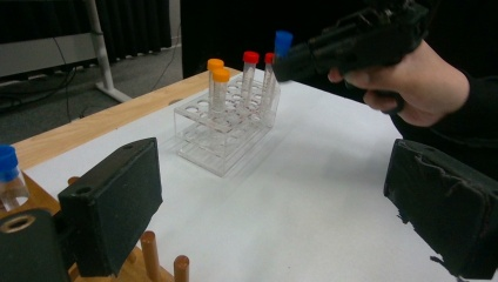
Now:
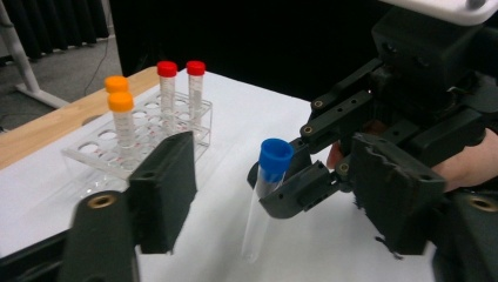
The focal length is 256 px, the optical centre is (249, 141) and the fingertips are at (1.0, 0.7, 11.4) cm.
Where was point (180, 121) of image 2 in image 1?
[255, 100]
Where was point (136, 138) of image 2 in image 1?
[226, 106]
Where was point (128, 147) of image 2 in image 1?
[219, 112]
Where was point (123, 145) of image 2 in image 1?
[216, 110]
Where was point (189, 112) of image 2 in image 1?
[262, 94]
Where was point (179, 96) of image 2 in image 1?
[254, 83]
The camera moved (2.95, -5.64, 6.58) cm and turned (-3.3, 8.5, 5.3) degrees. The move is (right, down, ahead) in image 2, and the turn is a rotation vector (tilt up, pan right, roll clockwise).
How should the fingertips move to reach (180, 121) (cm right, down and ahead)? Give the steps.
Same point in image 1: (255, 100)
Lens distortion: small
Without the rotation = (255, 100) rotated by (3.3, -8.5, -5.3) degrees = (212, 86)
Parallax in y = 86 - 121 = -35 px
Pixels from centre = 86 - 141 = -55 px
Depth = (focal length * move down - pixels from centre * move ahead) / parallax = (256 * (-5.64) - (-55) * 6.58) / (-35) = (-1443.84 - (-361.9)) / (-35) = -1081.94 / (-35) = 30.9 cm
Right of the camera = (x - centre x) * depth / focal length = (180 - 249) * 30.9 / 256 = -8.3 cm
Down from the camera = (y - centre y) * depth / focal length = (121 - 141) * 30.9 / 256 = -2.4 cm
Offset = (right, down, depth) - fingertips = (-8.3, -2.4, 30.9) - (1.0, 0.7, 11.4) = (-9.3, -3.1, 19.5) cm
Between the fingers? no
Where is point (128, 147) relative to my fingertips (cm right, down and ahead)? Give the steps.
Same point in image 1: (219, 112)
Lens distortion: small
Without the rotation = (219, 112) rotated by (3.3, -8.5, -5.3) degrees = (176, 101)
Parallax in x = 176 - 128 = 48 px
Pixels from centre = 176 - 249 = -73 px
Depth = (focal length * move right - pixels from centre * move ahead) / parallax = (256 * 2.95 - (-73) * 6.58) / 48 = (755.2 - (-480.34)) / 48 = 1235.54 / 48 = 25.7 cm
Right of the camera = (x - centre x) * depth / focal length = (128 - 249) * 25.7 / 256 = -12.1 cm
Down from the camera = (y - centre y) * depth / focal length = (147 - 141) * 25.7 / 256 = 0.6 cm
Offset = (right, down, depth) - fingertips = (-12.1, 0.6, 25.7) - (1.0, 0.7, 11.4) = (-13.1, -0.1, 14.3) cm
Between the fingers? no
